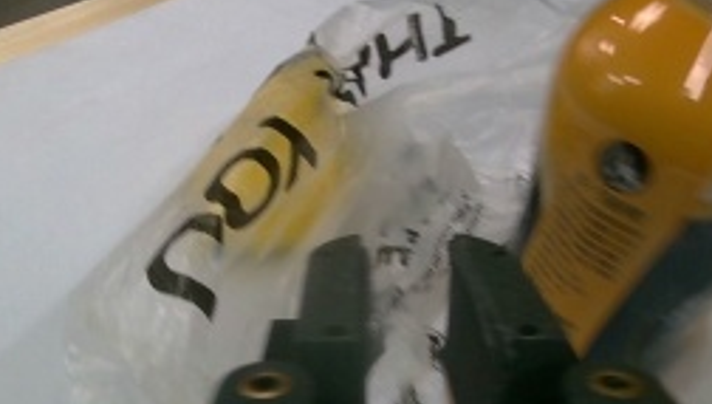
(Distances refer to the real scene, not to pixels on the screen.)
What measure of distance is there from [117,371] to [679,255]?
0.557 feet

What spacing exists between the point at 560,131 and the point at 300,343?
78mm

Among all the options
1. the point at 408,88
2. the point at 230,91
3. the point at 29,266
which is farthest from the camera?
the point at 230,91

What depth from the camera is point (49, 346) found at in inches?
8.05

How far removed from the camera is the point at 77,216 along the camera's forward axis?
9.85 inches

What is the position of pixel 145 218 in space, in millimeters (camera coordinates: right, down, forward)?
(-87, 7, 253)

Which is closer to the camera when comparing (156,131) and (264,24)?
(156,131)

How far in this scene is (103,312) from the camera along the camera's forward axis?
0.215m

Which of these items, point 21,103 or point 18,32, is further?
point 18,32

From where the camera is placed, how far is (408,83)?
0.270 metres

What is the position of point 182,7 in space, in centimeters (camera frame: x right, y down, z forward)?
(-10.9, -12.1, 39.2)

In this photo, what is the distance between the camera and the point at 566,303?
147 mm

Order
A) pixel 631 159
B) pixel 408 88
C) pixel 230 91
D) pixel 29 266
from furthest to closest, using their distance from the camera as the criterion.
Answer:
pixel 230 91, pixel 408 88, pixel 29 266, pixel 631 159

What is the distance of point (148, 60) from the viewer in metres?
0.342

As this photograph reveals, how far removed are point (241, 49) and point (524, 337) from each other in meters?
0.315

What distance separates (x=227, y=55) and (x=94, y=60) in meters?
0.071

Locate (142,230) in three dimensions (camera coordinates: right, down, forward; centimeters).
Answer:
(-8.6, 1.2, 24.6)

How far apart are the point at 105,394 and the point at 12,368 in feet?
0.109

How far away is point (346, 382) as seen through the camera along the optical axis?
0.245 ft

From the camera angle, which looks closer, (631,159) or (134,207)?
(631,159)

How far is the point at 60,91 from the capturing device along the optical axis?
1.022 ft

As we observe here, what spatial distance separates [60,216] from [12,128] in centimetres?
6.8

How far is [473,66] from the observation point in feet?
0.917
